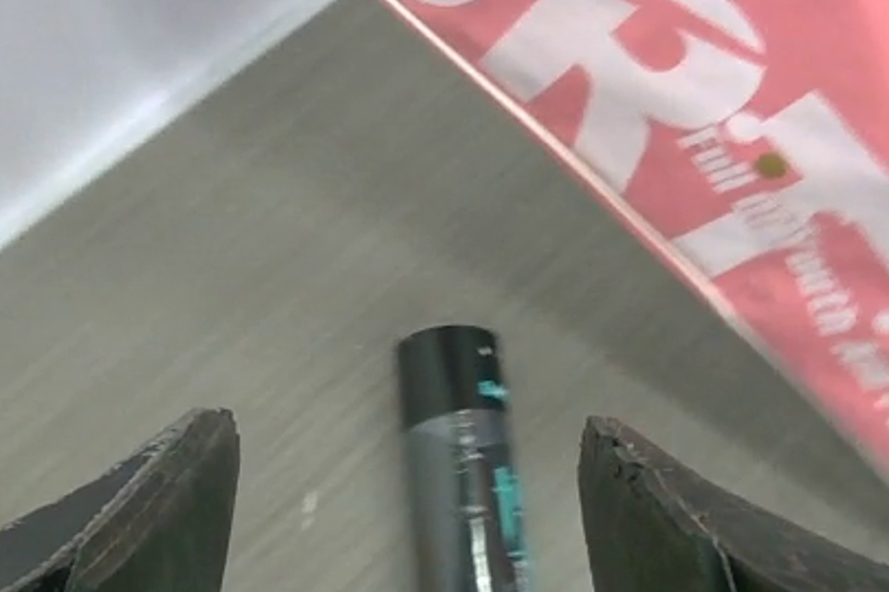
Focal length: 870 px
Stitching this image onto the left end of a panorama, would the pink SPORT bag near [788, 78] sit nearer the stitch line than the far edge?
yes
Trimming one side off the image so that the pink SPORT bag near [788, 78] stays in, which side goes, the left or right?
left
